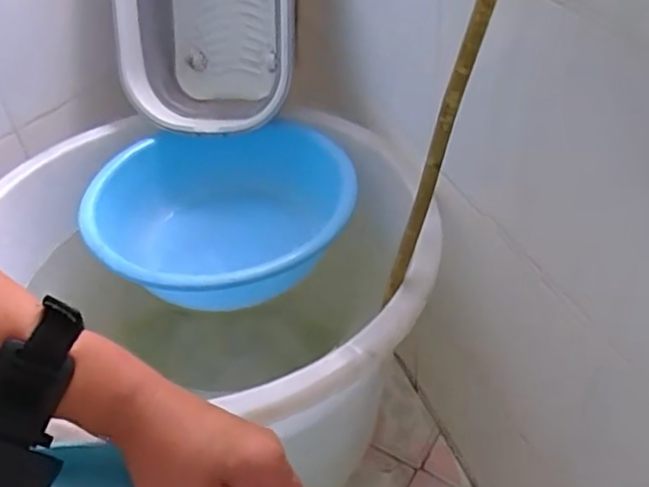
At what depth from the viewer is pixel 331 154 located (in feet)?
2.886

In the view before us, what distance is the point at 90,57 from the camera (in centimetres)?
86.3

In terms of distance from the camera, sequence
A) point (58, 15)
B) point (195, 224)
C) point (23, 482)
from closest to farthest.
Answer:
1. point (23, 482)
2. point (58, 15)
3. point (195, 224)

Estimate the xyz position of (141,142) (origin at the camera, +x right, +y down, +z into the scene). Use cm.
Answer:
(-25.6, -14.1, 88.6)

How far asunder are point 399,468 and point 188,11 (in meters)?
0.774

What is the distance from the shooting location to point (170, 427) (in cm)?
33.3

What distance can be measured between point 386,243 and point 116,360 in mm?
562

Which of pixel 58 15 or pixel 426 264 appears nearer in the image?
pixel 426 264

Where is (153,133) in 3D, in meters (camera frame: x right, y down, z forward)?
(-0.245, -0.156, 0.903)

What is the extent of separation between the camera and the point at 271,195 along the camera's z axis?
0.917 metres

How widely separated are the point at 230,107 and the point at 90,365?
67.5 centimetres

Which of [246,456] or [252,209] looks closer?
[246,456]

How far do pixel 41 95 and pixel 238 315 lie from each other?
1.366 feet

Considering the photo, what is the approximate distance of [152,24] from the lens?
920 mm

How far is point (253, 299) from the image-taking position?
29.04 inches

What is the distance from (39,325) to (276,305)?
625 millimetres

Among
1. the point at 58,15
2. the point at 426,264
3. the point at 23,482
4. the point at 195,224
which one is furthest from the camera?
the point at 195,224

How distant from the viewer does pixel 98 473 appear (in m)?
0.368

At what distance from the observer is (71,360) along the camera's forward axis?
327 mm

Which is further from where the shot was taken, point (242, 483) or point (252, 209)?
point (252, 209)

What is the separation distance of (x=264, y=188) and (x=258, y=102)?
0.492 feet

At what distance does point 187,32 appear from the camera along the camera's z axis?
0.995 m

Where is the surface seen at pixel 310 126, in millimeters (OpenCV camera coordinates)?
(-21, -167, 908)
